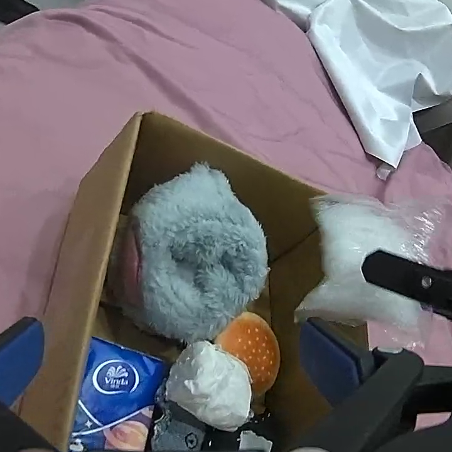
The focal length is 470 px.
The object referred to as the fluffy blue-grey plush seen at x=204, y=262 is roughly 10.2 cm long.
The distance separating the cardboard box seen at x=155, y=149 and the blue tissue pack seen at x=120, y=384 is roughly 13.9 cm.
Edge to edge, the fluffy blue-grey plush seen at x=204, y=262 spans 7.2 cm.
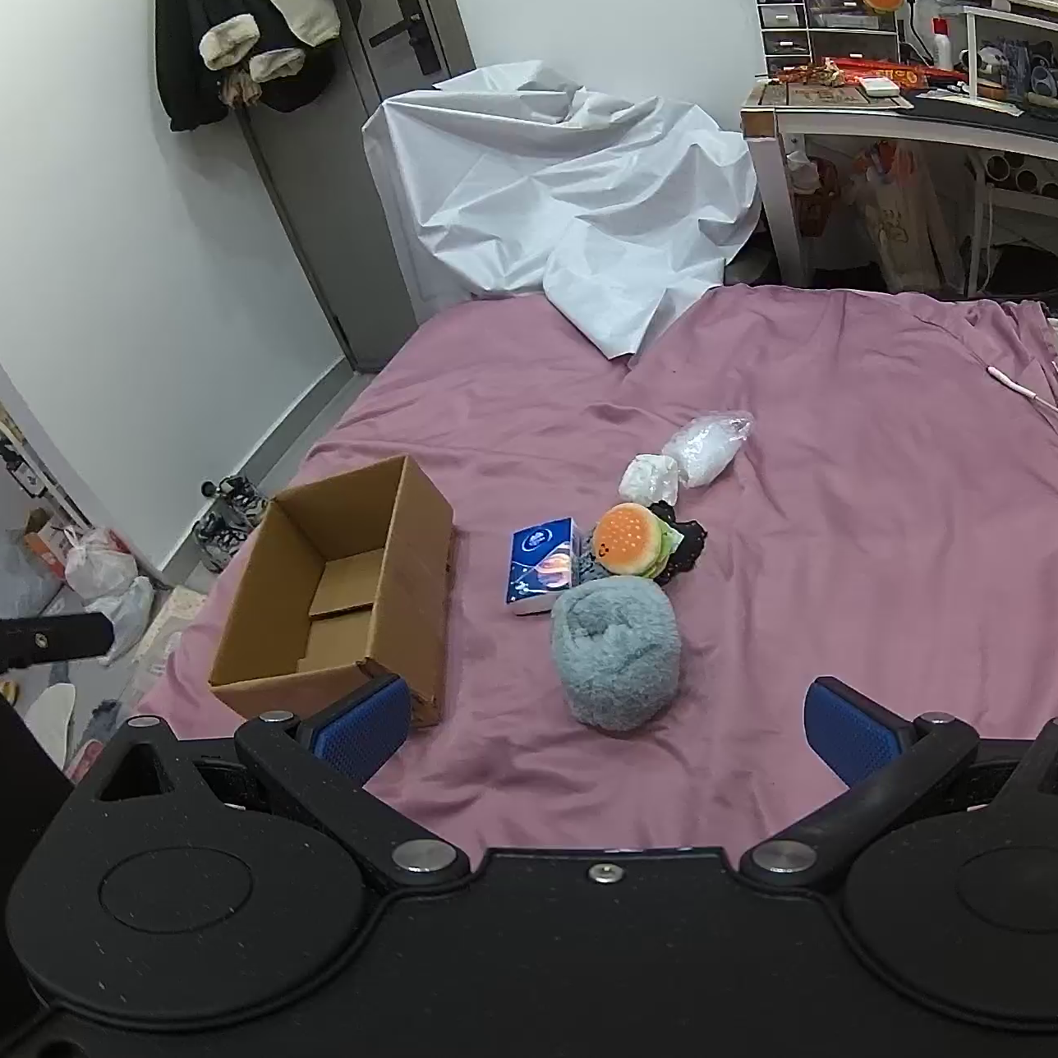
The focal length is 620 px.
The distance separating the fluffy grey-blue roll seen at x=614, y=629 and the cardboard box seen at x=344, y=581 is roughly 31.7 cm.
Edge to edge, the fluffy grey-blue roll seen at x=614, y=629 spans 7.5 cm.
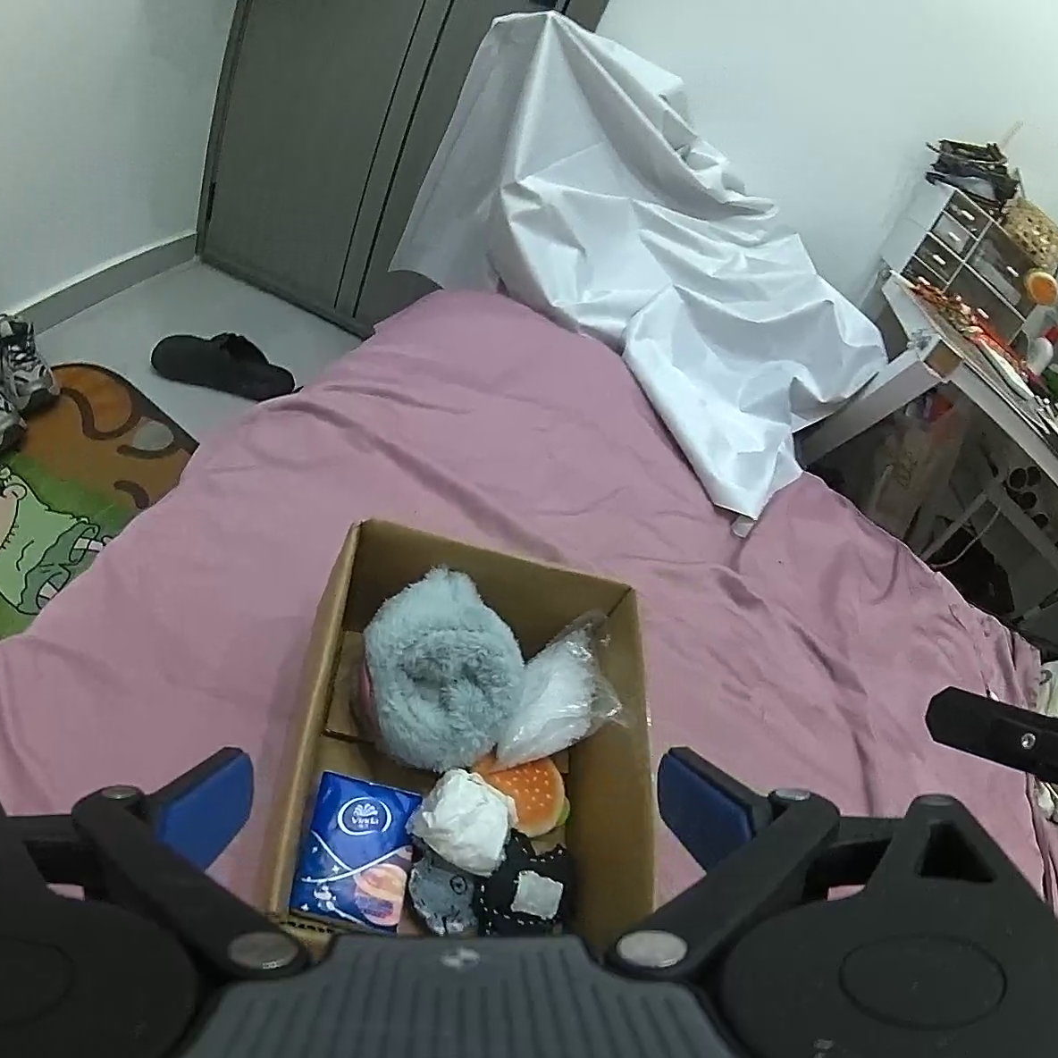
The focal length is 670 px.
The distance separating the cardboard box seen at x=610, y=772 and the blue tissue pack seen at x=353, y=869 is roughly 13.9 cm.
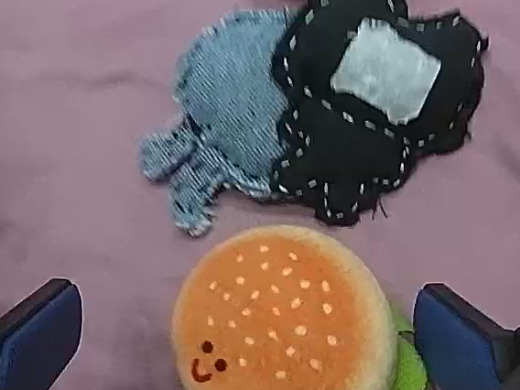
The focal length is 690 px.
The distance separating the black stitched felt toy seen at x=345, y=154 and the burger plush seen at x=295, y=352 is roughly 7.7 cm.
